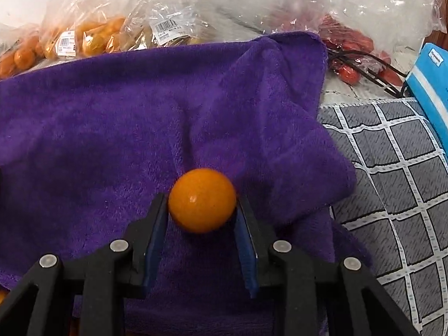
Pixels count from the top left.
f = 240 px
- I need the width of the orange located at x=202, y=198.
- 3.2 cm
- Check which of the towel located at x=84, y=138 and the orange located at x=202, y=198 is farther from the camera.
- the towel
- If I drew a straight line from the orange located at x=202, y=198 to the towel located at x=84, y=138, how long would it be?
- 12.8 cm
